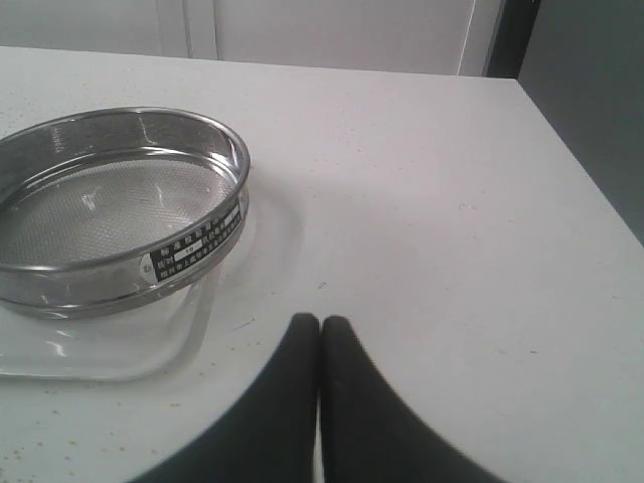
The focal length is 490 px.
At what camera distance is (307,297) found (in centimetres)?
34.5

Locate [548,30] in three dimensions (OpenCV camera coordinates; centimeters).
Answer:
(28.1, -23.2, 61.5)

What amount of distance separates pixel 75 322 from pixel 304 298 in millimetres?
147

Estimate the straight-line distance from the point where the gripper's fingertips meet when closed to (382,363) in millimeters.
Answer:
196

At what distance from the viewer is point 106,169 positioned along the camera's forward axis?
438 mm

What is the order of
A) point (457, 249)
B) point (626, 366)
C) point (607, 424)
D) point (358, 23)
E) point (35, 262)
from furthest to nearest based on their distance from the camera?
point (358, 23), point (457, 249), point (35, 262), point (626, 366), point (607, 424)

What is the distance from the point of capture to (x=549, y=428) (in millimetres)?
274

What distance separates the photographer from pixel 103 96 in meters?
0.590

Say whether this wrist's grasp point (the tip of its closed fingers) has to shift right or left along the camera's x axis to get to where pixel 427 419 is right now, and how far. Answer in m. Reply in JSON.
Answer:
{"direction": "right", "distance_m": 0.059}

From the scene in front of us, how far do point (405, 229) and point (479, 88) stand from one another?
338 millimetres

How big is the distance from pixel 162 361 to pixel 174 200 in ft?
0.517

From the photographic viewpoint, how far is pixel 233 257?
0.376m

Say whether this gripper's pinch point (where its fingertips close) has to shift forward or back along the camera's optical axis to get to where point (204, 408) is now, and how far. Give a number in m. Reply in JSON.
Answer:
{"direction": "forward", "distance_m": 0.156}

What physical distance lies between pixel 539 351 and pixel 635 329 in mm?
74

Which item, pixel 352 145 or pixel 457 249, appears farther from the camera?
pixel 352 145

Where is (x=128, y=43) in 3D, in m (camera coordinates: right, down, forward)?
(-0.306, -0.280, 0.797)

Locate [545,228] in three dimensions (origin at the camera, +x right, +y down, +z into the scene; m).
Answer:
(0.189, 0.008, 0.418)

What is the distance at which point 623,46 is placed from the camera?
1.503 feet

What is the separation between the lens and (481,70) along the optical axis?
31.46 inches

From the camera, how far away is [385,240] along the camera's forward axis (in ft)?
1.306

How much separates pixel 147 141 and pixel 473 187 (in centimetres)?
30.1

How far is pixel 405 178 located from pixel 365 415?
410 millimetres

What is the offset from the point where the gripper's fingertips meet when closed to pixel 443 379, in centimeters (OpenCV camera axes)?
(7.4, 6.3, 17.6)

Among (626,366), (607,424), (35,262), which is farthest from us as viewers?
(35,262)

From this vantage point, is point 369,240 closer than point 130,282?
No

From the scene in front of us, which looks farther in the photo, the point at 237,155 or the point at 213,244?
the point at 237,155

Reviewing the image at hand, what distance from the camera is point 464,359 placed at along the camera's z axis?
1.011 feet
